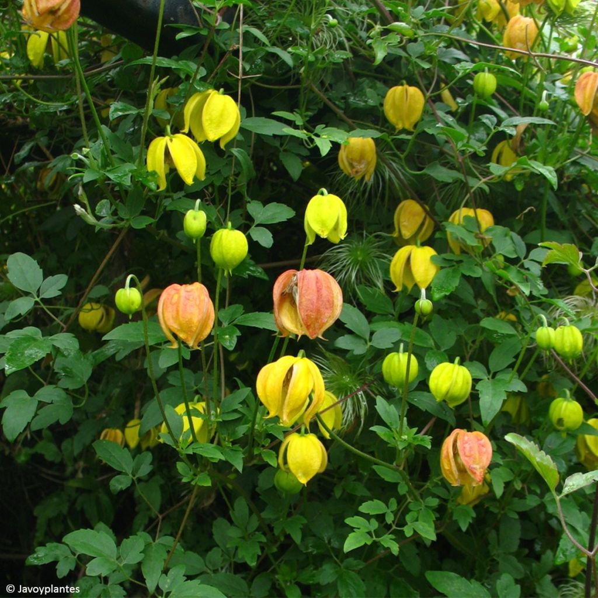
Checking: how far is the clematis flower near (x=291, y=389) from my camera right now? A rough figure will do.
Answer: 0.51 meters
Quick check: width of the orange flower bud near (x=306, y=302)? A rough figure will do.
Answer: 0.04 meters
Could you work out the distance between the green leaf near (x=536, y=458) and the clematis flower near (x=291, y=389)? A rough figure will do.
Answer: 0.14 meters
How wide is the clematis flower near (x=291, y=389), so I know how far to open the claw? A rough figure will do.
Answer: 0.04 meters
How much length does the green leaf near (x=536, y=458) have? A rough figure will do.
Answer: 0.04 meters
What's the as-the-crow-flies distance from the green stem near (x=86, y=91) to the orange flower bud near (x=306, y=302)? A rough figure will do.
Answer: 0.19 meters
